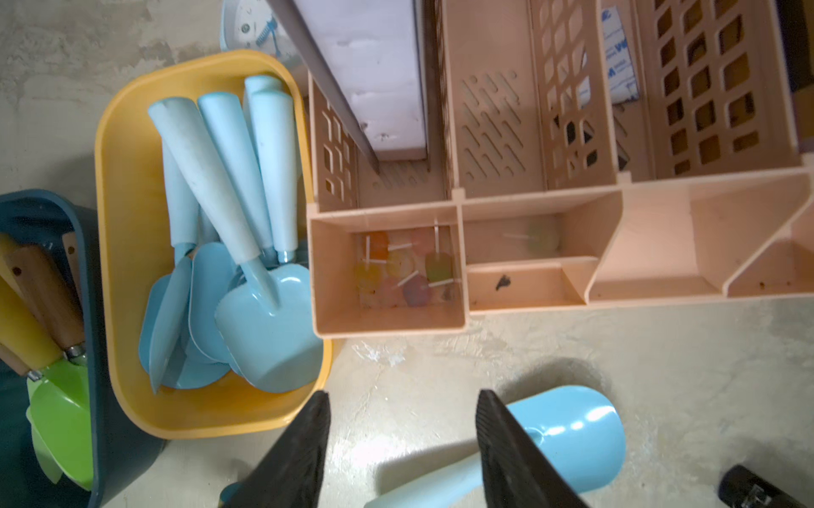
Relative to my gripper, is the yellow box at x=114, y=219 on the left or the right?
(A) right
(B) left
B
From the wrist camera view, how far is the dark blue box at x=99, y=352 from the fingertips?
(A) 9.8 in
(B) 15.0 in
A
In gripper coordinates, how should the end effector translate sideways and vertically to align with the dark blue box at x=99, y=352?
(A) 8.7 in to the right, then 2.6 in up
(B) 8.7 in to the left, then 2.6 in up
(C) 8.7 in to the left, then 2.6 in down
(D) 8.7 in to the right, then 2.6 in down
C
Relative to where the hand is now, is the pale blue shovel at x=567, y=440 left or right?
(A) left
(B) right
B
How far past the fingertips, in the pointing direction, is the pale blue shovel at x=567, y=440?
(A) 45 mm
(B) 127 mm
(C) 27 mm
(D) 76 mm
D
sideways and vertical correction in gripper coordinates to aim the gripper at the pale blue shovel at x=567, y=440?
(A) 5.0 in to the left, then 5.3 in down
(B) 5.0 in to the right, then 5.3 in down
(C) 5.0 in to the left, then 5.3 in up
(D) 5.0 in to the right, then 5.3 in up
B
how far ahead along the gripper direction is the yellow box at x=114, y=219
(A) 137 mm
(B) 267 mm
A
